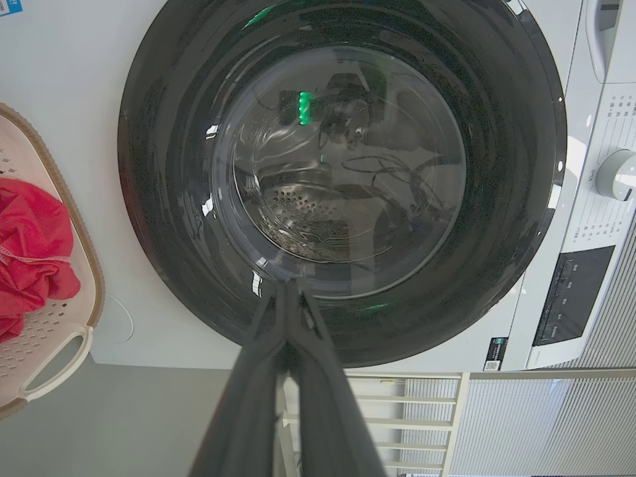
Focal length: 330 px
Along the viewing direction, how far away is pixel 254,205?
Approximately 40.6 cm.
For pixel 315,156 and pixel 34,234, how much farther from the camera is the first?
Approximately 9.9 cm.
Along the viewing direction, how far away is pixel 3,218?
Approximately 26.6 cm.
